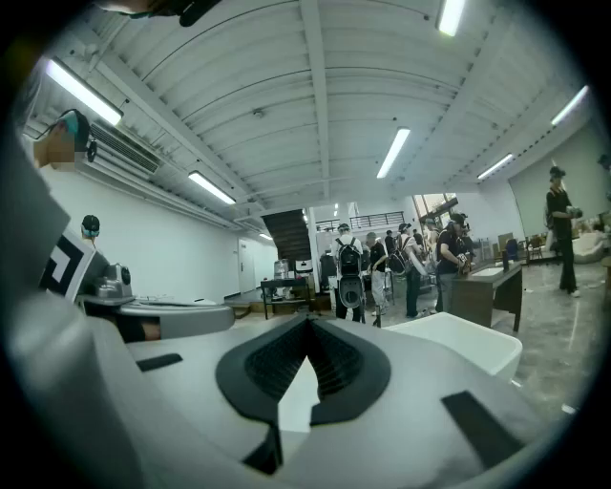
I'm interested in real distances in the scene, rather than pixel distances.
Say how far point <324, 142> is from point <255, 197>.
As the crow flies, point <324, 142> to point <255, 197> is 1.97 m.

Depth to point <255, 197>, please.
As far as I can tell, point <255, 197> is 3.11 m from the camera.

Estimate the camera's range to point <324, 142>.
The z-distance from the camera to point <324, 142> is 1.78 m.

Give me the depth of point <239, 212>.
In this image, the depth of point <239, 212> is roughly 3.87 m.

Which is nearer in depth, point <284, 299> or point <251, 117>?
The nearer to the camera, of point <284, 299> and point <251, 117>, is point <251, 117>.

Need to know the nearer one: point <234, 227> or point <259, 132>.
Of point <234, 227> and point <259, 132>, the lower depth value goes to point <259, 132>.

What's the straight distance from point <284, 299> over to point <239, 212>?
A string stretched from point <284, 299> to point <239, 212> would measure 2.69 m.

